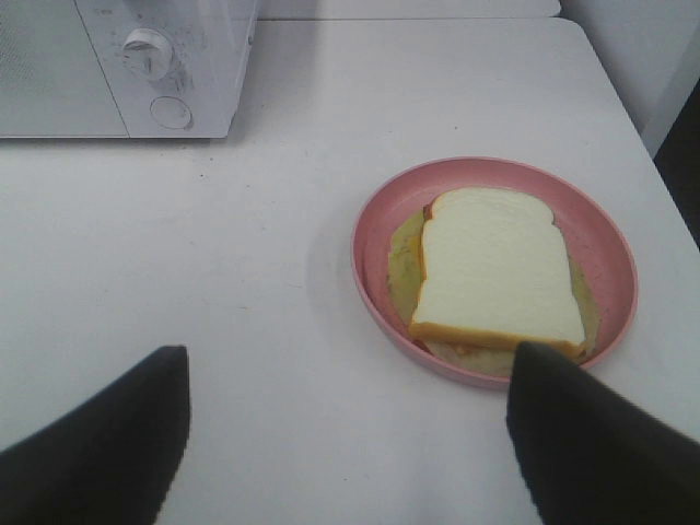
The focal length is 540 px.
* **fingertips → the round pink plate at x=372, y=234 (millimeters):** 322
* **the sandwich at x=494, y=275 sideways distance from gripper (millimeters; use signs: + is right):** +103
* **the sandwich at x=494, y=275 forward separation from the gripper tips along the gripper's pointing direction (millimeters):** 234
